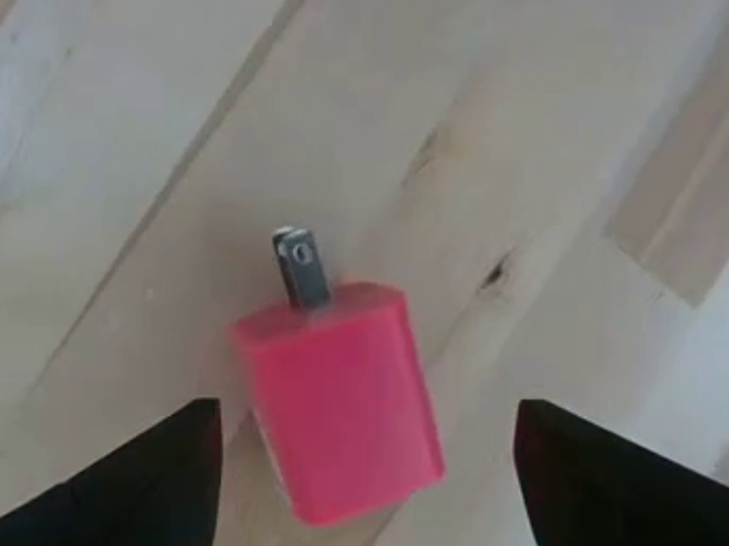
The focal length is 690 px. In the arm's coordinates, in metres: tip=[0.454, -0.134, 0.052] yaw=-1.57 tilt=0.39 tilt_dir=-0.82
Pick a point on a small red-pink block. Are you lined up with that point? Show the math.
Small red-pink block: pixel (338, 411)
Spot straight below the gripper: (334, 406)
Gap right in the image: about 0.001 m
Gap up in the image: about -0.001 m
Image right, in the arm's axes = (cos(yaw), sin(yaw)) = (cos(-1.57), sin(-1.57)) = (0.001, -1.000)
Image up, in the arm's axes = (-sin(yaw), cos(yaw)) = (1.000, 0.001)
Move = gap right * image right + gap up * image up = 0.001 * (0.001, -1.000) + (-0.001) * (1.000, 0.001) = (-0.001, -0.001) m
Target = tip + move = (0.454, -0.134) + (-0.001, -0.001) = (0.453, -0.135) m
Distance to move = sqrt((-0.001)^2 + (-0.001)^2) = 0.001 m
Lined up (within 0.02 m)? 0.001 < 0.02, so yes
